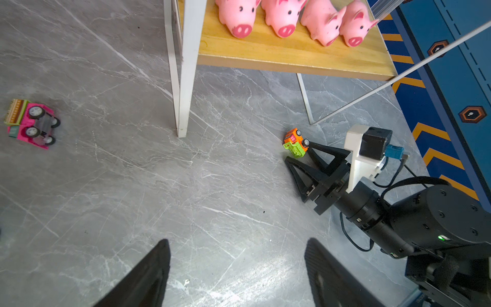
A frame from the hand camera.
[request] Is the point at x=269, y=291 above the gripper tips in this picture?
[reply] No.
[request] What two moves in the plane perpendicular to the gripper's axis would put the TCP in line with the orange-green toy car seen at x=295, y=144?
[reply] 109 mm right and 47 mm down.
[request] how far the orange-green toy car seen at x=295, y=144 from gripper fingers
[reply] 259 mm.
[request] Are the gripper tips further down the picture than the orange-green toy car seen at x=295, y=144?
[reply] Yes.
